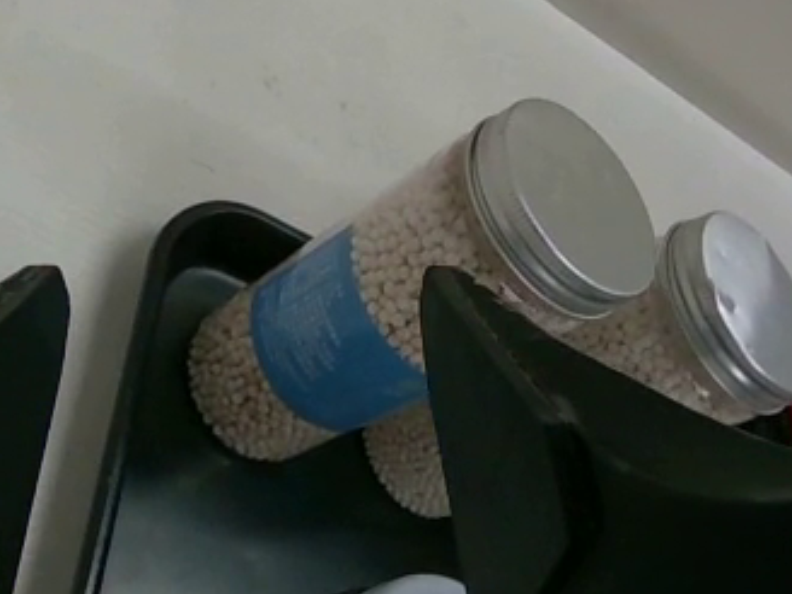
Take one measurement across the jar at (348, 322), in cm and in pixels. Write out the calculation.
Real span ≈ 15.5 cm
Edge pixels: (196, 404), (625, 173)
Span in pixels = sqrt((625 - 196)^2 + (404 - 173)^2) = 487 px
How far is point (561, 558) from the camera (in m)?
0.077
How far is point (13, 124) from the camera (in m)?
0.333
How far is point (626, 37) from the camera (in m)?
0.681
